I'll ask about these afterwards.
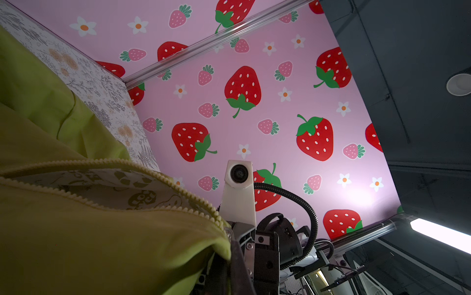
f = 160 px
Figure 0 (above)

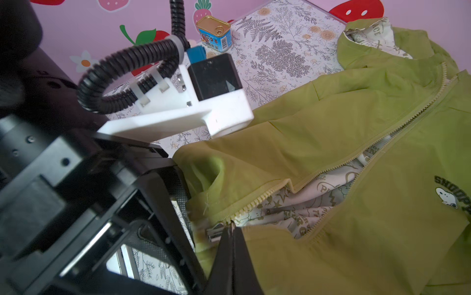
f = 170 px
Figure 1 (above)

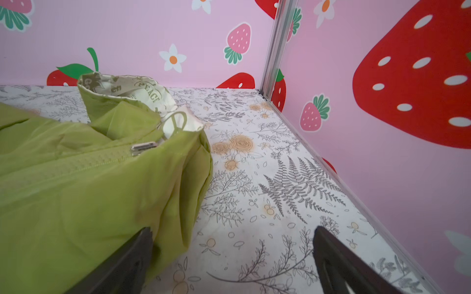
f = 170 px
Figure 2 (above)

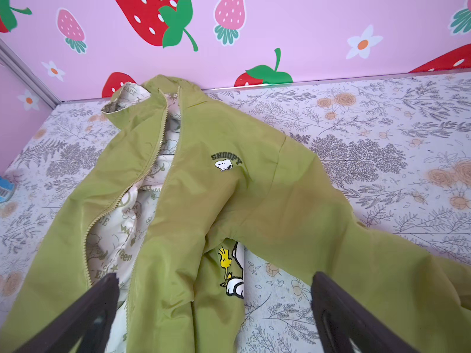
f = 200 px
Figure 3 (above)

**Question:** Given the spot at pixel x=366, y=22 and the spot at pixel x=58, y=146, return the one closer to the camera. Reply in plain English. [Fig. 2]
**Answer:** Out of the spot at pixel x=366, y=22 and the spot at pixel x=58, y=146, closest to the camera is the spot at pixel x=58, y=146.

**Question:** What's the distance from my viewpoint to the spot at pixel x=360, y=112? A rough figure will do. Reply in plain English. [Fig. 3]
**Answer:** The range from the camera to the spot at pixel x=360, y=112 is 42 centimeters.

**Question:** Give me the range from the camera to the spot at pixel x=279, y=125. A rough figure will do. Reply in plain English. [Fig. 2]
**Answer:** Measured from the camera, the spot at pixel x=279, y=125 is 36 centimeters away.

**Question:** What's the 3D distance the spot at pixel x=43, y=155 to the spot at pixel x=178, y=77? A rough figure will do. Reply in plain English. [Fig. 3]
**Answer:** distance from the spot at pixel x=43, y=155 to the spot at pixel x=178, y=77 is roughly 43 centimeters

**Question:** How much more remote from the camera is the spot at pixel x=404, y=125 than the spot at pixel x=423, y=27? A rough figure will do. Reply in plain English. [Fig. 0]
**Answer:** The depth of the spot at pixel x=404, y=125 minus the depth of the spot at pixel x=423, y=27 comes out to 47 centimeters.

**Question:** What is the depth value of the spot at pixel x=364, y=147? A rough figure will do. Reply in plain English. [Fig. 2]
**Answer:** The camera depth at the spot at pixel x=364, y=147 is 28 centimeters.

